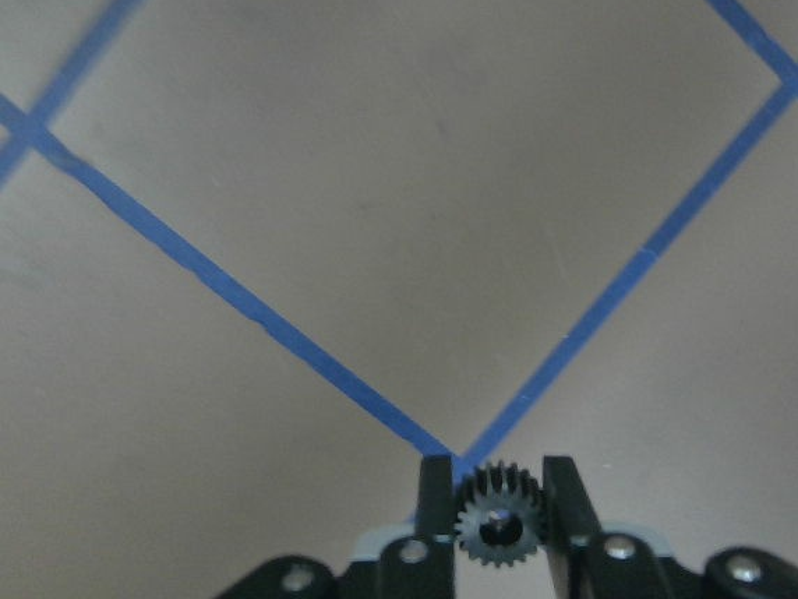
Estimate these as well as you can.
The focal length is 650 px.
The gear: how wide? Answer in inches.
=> Side to side, the width of the gear is about 0.7 inches.
